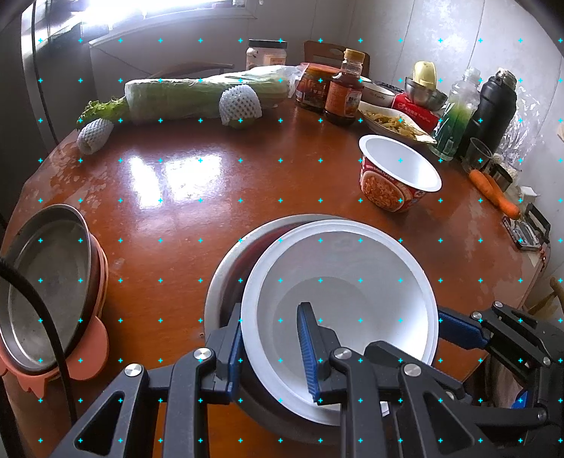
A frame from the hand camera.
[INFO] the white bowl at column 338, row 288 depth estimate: 152 mm.
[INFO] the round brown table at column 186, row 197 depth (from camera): 227 mm.
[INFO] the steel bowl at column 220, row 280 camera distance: 125 mm.
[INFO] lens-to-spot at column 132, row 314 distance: 142 mm.
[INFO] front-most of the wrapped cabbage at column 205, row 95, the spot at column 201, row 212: The spot at column 201, row 212.
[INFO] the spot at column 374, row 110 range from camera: 455 mm.
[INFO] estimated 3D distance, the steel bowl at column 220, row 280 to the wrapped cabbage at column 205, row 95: 317 mm.
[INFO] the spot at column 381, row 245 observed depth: 130 mm.
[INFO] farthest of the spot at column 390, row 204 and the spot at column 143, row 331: The spot at column 390, row 204.
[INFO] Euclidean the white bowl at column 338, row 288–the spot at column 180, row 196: 180 mm.
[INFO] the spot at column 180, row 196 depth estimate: 226 mm.
